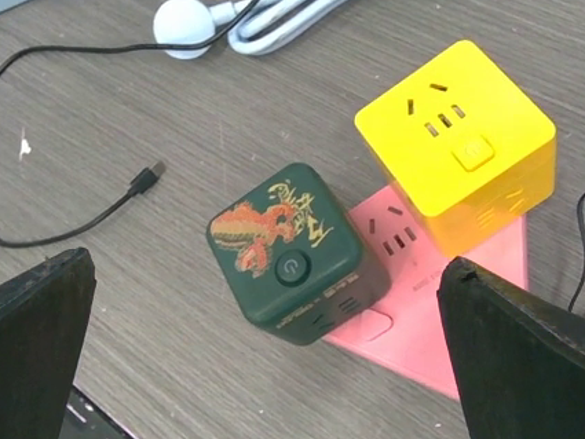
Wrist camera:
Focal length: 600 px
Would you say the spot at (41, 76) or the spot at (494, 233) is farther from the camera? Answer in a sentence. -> Between the spot at (41, 76) and the spot at (494, 233), the greater distance from the camera belongs to the spot at (41, 76).
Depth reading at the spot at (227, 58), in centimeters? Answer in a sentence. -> The camera's distance to the spot at (227, 58) comes out to 36.8 cm.
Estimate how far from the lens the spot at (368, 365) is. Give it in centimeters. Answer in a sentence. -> Seen from the camera, the spot at (368, 365) lies at a depth of 31.6 cm.
